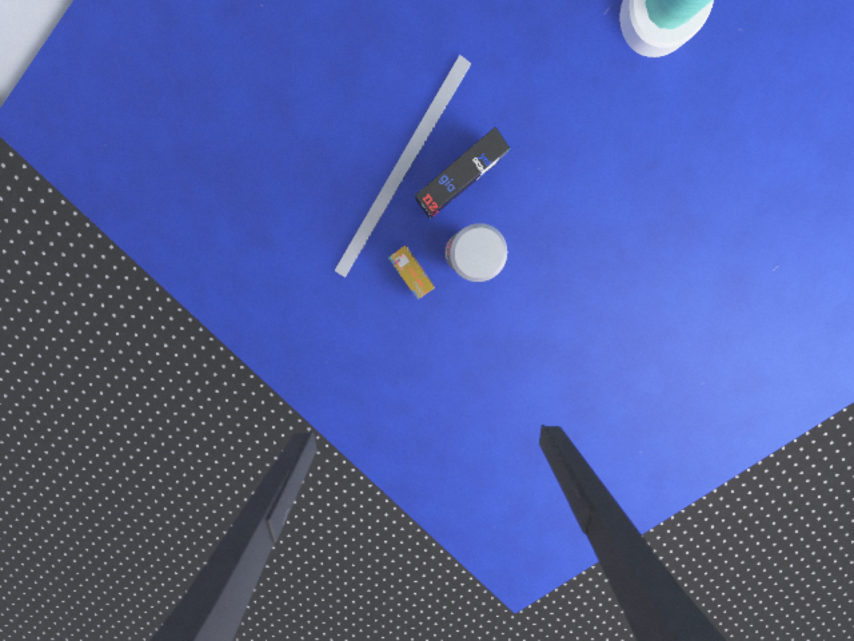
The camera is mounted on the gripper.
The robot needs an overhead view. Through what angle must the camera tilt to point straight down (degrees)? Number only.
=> 13
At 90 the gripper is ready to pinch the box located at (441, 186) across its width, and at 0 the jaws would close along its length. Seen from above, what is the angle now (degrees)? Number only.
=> 37
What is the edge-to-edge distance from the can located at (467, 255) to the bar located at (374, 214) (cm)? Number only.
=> 9
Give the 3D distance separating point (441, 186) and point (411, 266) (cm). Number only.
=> 10
